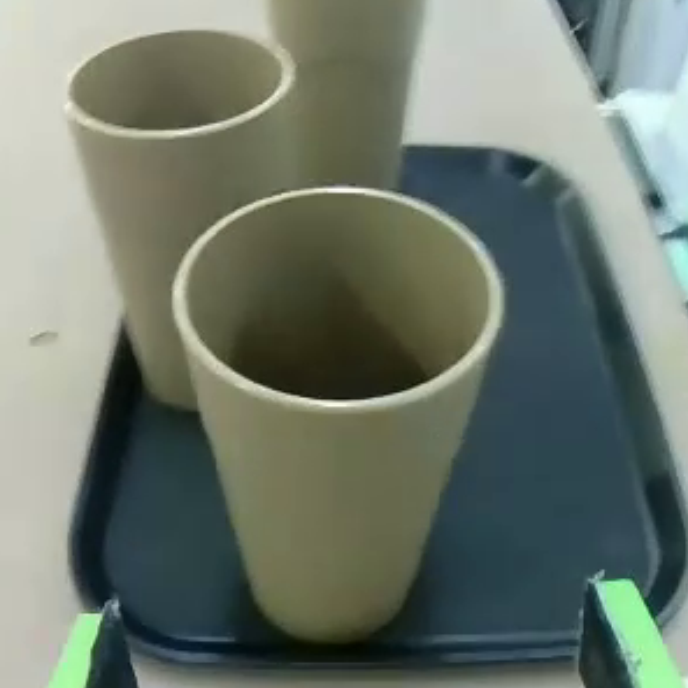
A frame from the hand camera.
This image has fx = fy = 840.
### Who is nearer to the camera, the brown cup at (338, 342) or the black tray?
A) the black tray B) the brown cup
B

